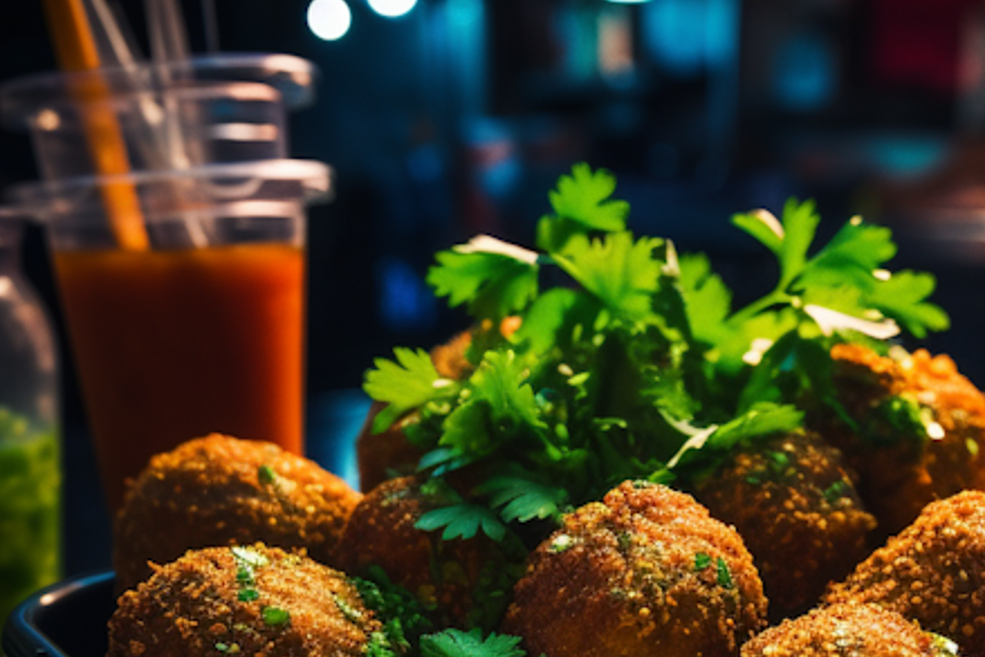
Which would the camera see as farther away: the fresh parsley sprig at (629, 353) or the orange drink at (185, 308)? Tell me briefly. The orange drink lies farther out.
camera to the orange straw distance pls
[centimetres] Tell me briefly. Close to 51.1 cm.
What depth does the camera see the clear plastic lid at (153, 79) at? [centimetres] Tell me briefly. The depth is 51.3 cm.
